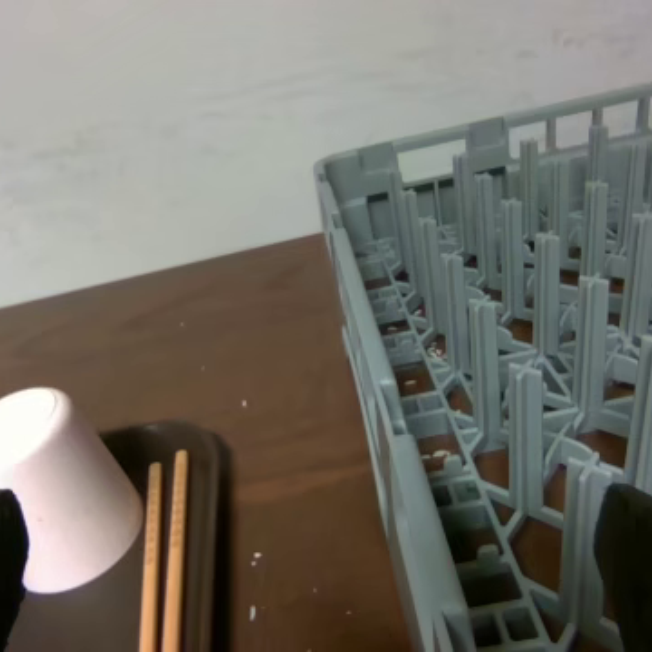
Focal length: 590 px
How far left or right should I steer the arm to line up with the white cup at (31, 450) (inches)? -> Left: 4.8 in.
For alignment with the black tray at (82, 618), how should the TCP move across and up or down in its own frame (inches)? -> Left: 4.1 in and down: 6.8 in.
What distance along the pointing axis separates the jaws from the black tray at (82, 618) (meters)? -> 0.122 m.
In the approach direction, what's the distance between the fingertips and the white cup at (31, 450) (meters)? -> 0.146 m.
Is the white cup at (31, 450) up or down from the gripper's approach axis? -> Down.
